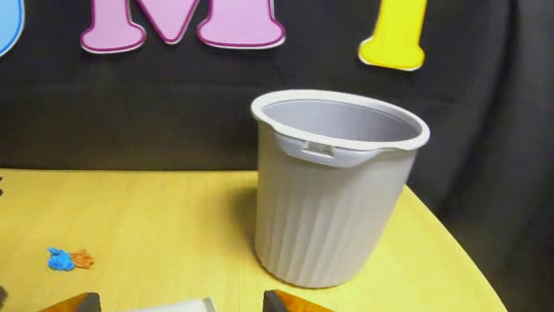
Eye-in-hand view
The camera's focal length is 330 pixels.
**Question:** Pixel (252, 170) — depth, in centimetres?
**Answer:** 68.2 centimeters.

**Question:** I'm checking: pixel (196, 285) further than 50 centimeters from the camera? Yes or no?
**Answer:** No.

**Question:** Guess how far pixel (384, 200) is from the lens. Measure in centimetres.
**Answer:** 35.5 centimeters.

